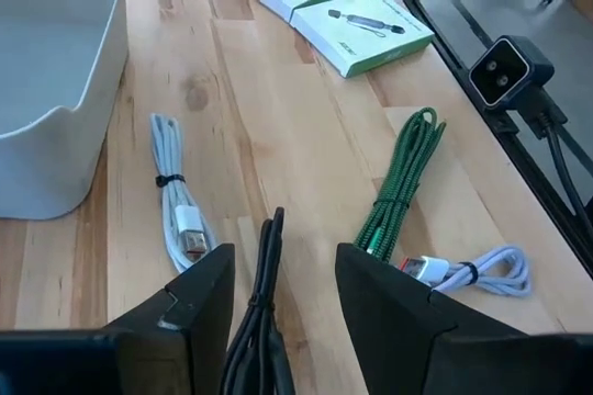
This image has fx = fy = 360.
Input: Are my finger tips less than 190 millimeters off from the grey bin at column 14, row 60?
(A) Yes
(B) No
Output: (B)
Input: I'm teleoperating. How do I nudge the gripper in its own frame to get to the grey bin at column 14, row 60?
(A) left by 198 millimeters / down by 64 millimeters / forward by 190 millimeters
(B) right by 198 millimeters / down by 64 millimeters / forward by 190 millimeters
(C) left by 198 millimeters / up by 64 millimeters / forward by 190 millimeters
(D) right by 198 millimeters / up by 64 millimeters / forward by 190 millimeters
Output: (C)
